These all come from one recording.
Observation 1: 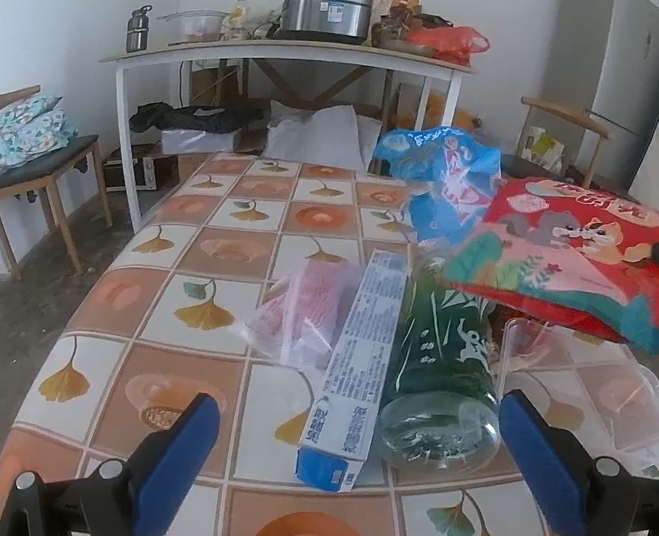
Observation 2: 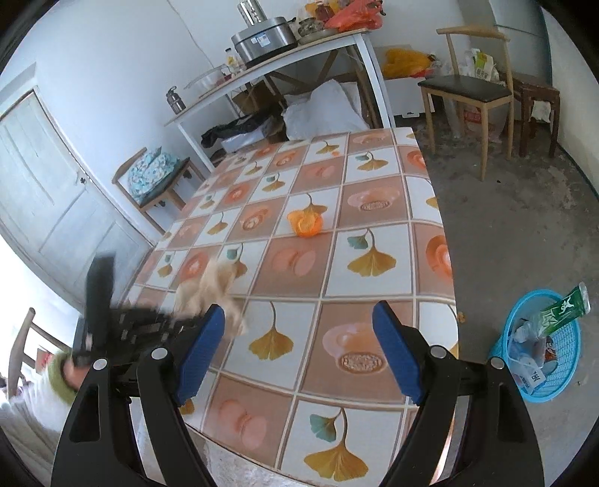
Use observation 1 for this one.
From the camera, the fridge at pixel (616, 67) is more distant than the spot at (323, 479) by 40 inches.
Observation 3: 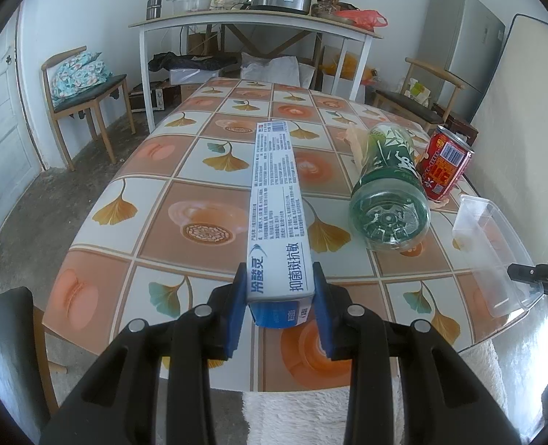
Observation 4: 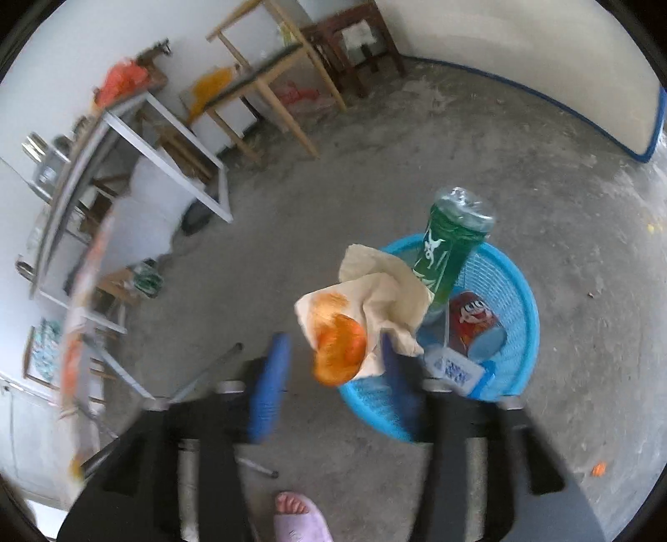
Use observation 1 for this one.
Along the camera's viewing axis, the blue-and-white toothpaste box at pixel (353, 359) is 8 inches out.
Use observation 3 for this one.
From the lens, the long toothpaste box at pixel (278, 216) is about 5 inches away.
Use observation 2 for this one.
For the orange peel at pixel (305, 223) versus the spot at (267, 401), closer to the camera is the spot at (267, 401).
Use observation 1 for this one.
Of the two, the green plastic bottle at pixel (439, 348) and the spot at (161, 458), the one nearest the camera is the spot at (161, 458).
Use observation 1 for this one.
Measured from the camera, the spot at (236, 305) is 12 inches away.
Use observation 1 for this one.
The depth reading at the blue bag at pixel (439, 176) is 9 inches.
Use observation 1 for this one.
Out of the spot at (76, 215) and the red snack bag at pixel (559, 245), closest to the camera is the red snack bag at pixel (559, 245).
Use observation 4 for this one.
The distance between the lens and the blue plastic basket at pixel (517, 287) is 9 inches.
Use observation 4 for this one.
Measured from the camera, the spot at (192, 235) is 45 inches away.
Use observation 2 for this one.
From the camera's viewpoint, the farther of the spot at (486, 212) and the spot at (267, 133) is the spot at (267, 133).
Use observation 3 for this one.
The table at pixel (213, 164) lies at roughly 10 inches from the camera.
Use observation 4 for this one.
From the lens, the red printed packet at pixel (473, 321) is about 11 inches away.
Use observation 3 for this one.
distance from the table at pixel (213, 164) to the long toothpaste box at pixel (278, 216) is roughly 6 inches
